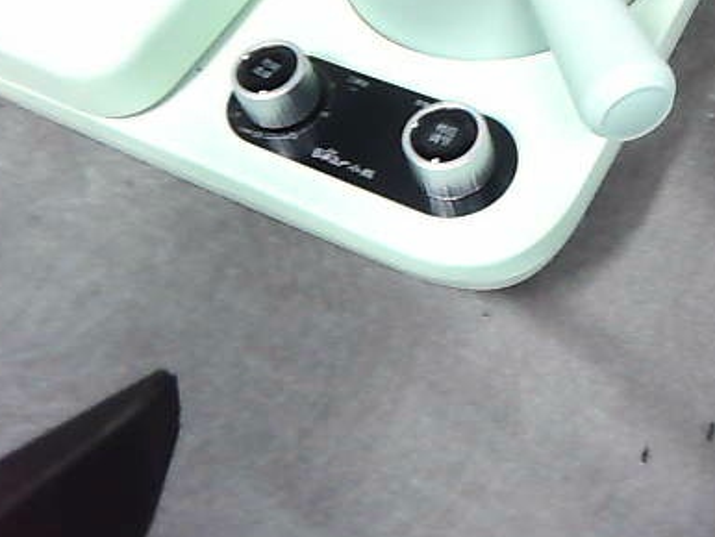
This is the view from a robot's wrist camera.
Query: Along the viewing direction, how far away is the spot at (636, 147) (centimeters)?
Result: 36.8
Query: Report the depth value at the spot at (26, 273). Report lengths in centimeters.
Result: 42.3
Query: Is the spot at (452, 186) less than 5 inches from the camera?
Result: No
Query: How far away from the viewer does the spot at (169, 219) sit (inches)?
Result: 16.4
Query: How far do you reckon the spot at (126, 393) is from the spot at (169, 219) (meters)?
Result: 0.307
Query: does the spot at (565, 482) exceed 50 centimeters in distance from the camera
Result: No
